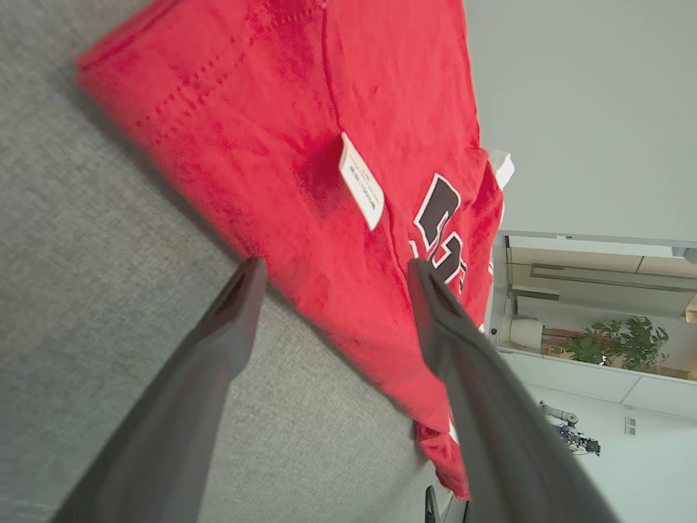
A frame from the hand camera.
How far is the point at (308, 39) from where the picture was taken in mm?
101 mm
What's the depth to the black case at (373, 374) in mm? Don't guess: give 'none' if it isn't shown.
none
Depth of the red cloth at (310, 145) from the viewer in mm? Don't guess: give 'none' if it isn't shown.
117 mm
